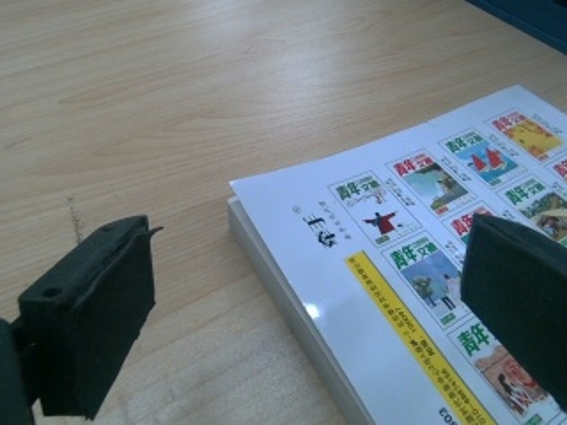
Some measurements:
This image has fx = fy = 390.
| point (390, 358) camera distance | 0.123 meters |
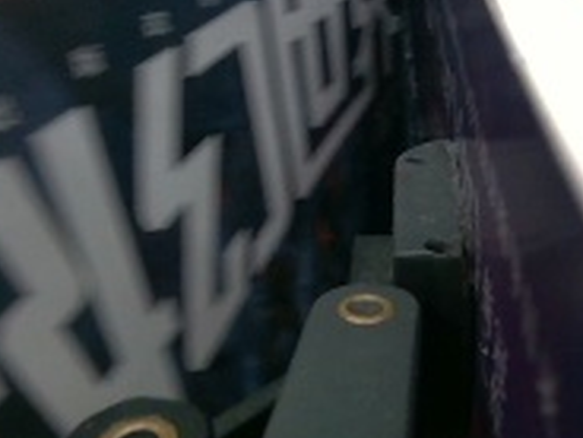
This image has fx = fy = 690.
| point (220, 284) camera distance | 0.113 meters |
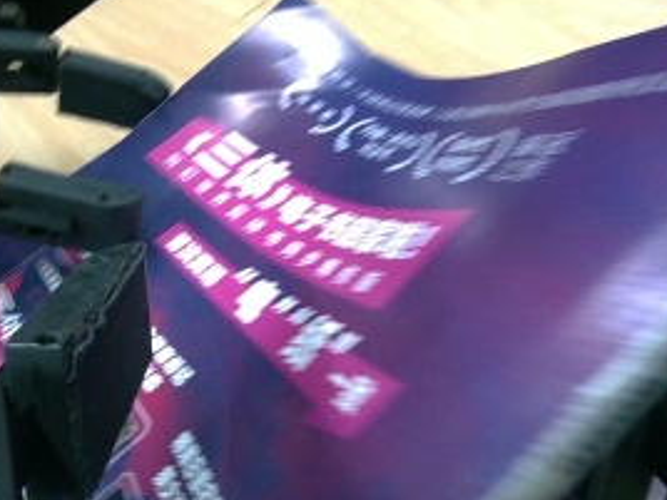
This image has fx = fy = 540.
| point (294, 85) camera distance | 0.186 meters |
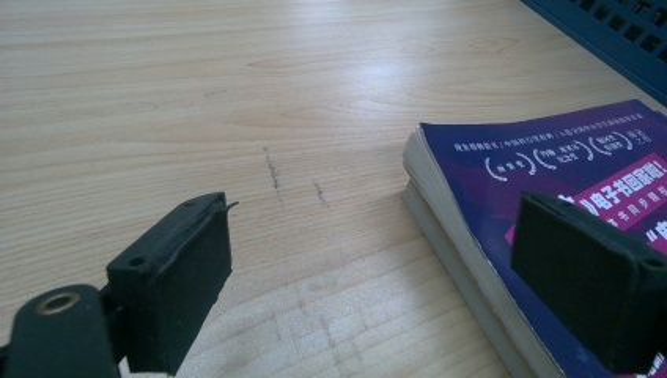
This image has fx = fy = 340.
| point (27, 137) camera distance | 0.176 meters |
